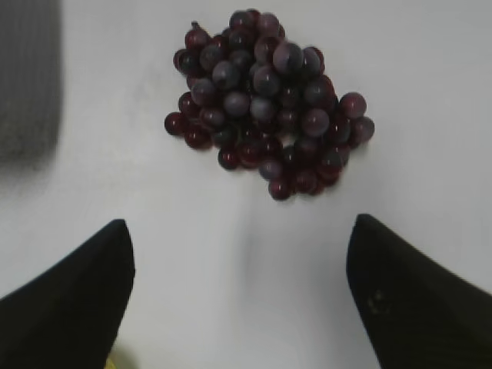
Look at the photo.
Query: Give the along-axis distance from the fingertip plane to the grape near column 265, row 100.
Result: 13.6 cm.
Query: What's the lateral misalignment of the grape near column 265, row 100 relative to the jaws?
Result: Right by 1.6 cm.
